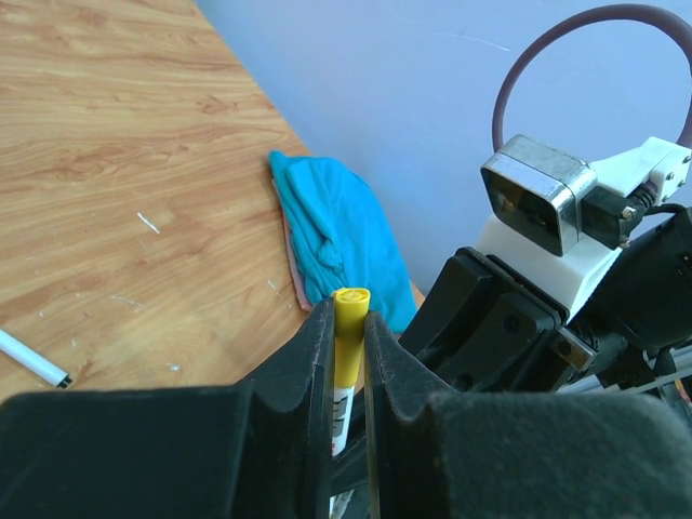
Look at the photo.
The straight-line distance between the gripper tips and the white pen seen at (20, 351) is 24 cm.
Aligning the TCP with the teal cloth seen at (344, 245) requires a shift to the left.
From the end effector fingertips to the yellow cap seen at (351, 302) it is 1 cm.
